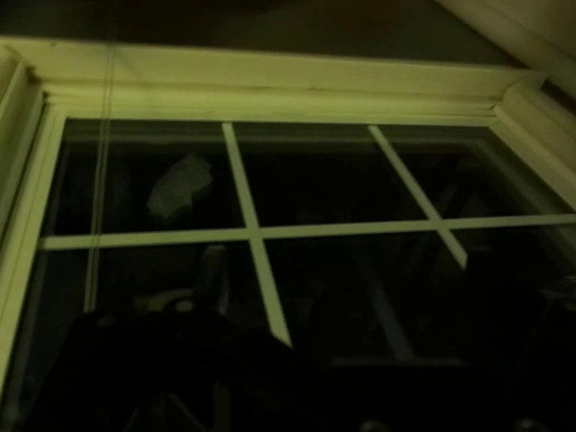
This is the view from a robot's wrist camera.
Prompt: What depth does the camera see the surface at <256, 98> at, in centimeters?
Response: 73.2 centimeters

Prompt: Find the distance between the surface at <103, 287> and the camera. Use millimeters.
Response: 461 millimeters

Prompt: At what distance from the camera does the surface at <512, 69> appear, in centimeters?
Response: 87.6 centimeters

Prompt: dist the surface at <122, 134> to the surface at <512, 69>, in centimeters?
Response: 73.3 centimeters

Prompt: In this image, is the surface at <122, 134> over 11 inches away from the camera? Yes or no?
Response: yes

